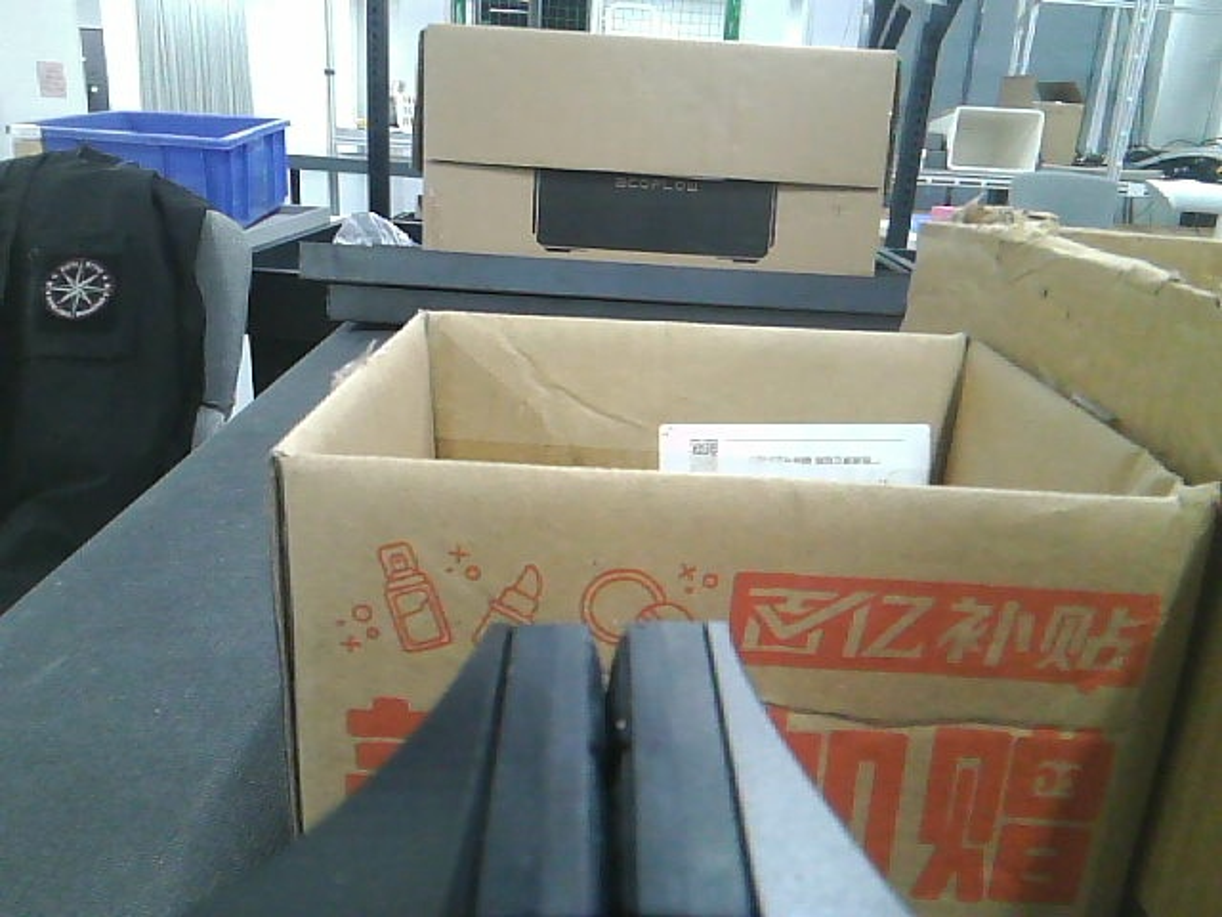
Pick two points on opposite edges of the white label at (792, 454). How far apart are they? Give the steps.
True size ≈ 10.1 cm
Edge pixels: (659, 454), (934, 454)
Size in pixels = 934 − 659 = 275 px
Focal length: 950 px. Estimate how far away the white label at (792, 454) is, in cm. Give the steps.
Depth = focal length × true size ÷ size in pixels = 950 × 10.1 ÷ 275 = 34.9 cm
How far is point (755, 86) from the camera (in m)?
0.909
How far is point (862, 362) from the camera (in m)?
0.345
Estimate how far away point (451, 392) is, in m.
0.343
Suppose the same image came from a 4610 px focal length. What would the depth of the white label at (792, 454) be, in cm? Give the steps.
Depth = focal length × true size ÷ size in pixels = 4610 × 10.1 ÷ 275 = 169.3 cm
